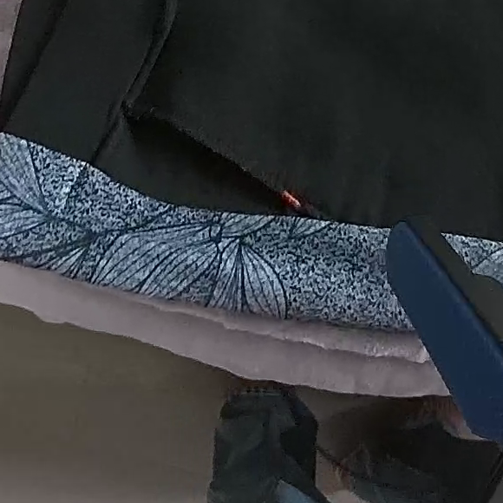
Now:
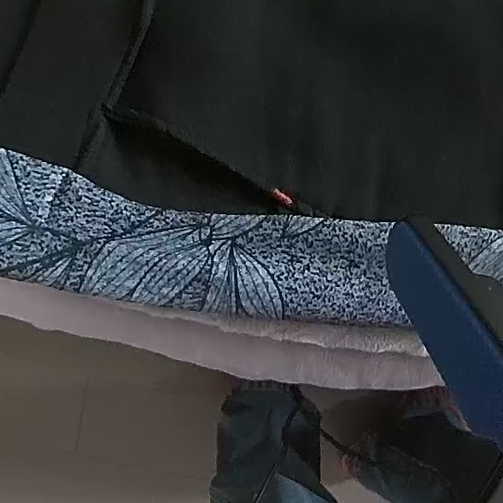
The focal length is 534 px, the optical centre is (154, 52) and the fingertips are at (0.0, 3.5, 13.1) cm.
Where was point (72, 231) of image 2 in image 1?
[87, 223]
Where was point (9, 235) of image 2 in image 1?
[25, 223]
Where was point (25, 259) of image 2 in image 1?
[40, 247]
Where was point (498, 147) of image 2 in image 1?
[502, 160]
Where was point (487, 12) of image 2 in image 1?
[499, 30]
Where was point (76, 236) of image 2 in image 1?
[91, 227]
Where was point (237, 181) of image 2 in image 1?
[248, 181]
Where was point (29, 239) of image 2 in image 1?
[45, 228]
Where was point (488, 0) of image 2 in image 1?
[500, 18]
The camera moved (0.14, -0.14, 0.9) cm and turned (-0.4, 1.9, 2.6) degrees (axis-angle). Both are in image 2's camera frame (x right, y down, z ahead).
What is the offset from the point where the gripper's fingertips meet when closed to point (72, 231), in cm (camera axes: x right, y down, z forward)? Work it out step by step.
Same point in image 1: (87, 223)
Lens distortion: small
Without the rotation = (87, 223) rotated by (0.4, -1.9, -2.6) degrees = (77, 223)
Parallax in y = 223 - 231 = -8 px, too small to triangulate
Depth ≈ 21.4 cm
Right of the camera ≈ -3.5 cm
Down from the camera ≈ 7.6 cm
Offset = (right, down, depth) - fingertips = (-3.5, 7.6, 21.4) - (0.0, 3.5, 13.1) = (-3.5, 4.1, 8.3) cm
Between the fingers? no
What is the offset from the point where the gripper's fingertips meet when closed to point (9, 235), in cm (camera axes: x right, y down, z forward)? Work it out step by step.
Same point in image 1: (25, 223)
Lens distortion: too large to triangulate
Depth ≈ 21.3 cm
Right of the camera ≈ -6.2 cm
Down from the camera ≈ 7.8 cm
Offset = (right, down, depth) - fingertips = (-6.2, 7.8, 21.3) - (0.0, 3.5, 13.1) = (-6.2, 4.3, 8.2) cm
Between the fingers? no
